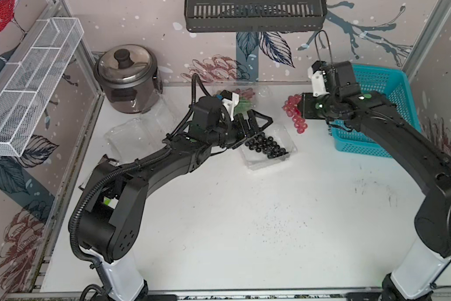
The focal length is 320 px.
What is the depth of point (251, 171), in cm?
99.5
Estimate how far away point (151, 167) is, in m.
0.56
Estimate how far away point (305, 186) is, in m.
0.96
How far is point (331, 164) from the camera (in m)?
1.01
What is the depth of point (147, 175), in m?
0.53
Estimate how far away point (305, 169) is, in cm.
100.1
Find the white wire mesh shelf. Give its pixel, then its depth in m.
(4, 125), 0.721 m
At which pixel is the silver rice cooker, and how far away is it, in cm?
(129, 77), 101.5 cm
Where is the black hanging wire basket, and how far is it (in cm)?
(223, 10), 108.3 cm
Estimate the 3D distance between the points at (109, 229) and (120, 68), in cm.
67.6
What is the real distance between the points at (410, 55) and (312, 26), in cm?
48.6
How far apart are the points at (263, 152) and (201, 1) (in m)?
0.50
